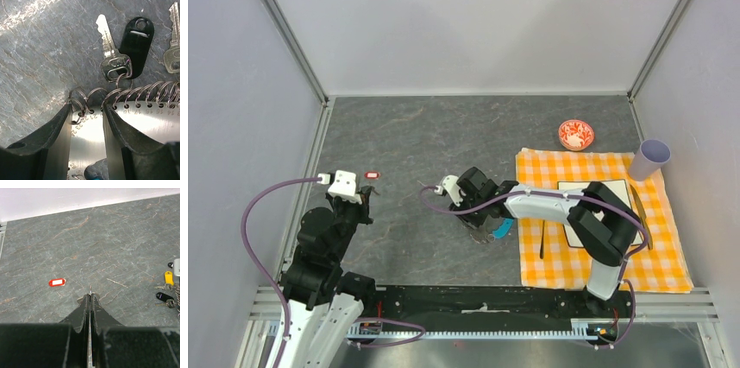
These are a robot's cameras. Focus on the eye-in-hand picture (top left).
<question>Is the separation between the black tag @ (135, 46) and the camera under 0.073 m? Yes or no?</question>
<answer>no</answer>
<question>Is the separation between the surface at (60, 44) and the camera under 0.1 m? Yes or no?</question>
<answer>no</answer>
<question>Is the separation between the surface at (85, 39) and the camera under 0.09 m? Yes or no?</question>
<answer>no</answer>
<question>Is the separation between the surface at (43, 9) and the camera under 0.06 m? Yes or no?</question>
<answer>no</answer>
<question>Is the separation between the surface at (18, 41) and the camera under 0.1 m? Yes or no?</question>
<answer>no</answer>
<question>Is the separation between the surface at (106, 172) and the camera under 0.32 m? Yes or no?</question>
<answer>yes</answer>
